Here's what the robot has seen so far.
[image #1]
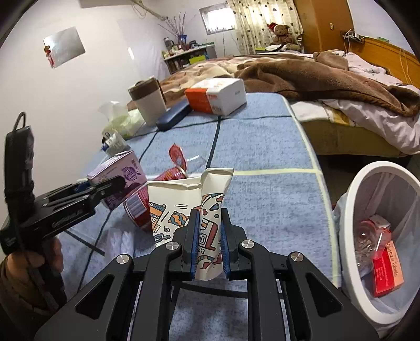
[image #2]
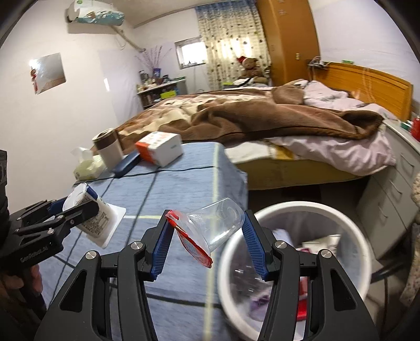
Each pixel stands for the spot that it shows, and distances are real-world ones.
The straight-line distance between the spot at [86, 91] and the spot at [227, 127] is one hundred sixty-eight centimetres.
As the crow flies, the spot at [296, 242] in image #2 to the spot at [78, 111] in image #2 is one hundred ninety-four centimetres.
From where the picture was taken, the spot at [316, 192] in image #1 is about sixteen centimetres away.
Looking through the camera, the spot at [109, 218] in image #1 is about twenty-three centimetres away.
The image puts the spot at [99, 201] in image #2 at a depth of fifteen centimetres.
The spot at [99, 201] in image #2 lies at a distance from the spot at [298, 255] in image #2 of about nineteen centimetres.
